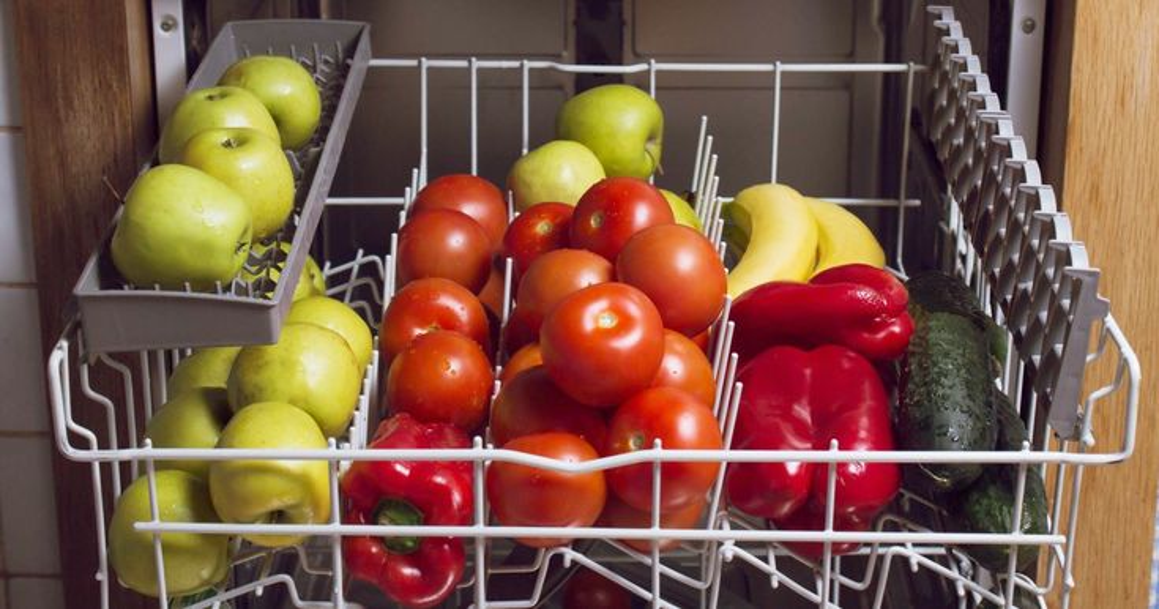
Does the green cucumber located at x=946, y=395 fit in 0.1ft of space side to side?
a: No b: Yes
a

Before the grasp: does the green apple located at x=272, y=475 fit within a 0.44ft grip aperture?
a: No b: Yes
b

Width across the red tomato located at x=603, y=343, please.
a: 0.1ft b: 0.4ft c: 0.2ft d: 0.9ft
c

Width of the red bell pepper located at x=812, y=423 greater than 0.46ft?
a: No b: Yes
a

